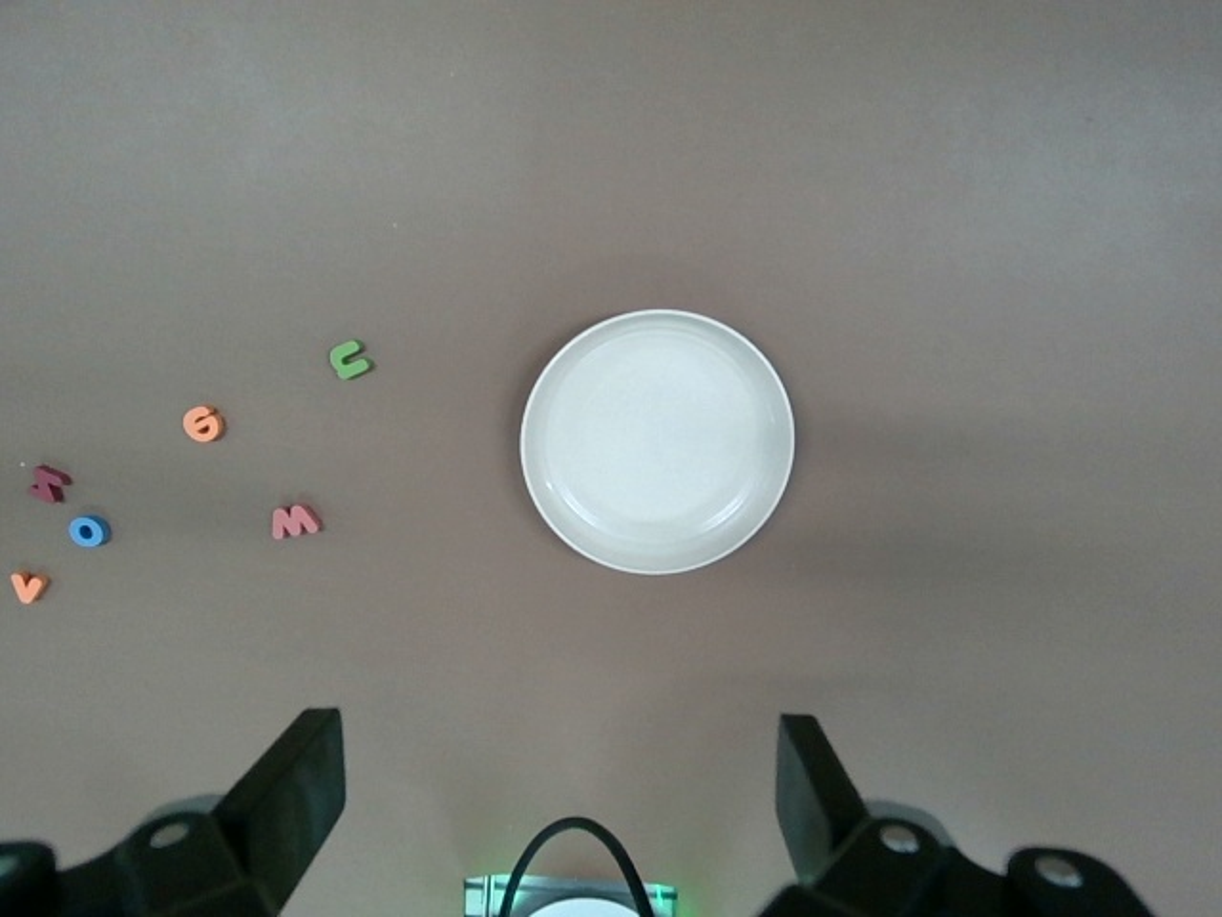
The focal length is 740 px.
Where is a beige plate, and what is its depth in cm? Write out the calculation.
Position in the image: (659, 440)
Endpoints: (520, 442), (795, 442)
Size in the image = 795 − 520 = 275 px
Physical size ≈ 20.0 cm
Depth = focal length × physical size ÷ size in the image = 740 × 20.0 ÷ 275 = 53.8 cm
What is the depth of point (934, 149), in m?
0.503
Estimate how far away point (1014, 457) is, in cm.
56.6
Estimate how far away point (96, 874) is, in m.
0.104
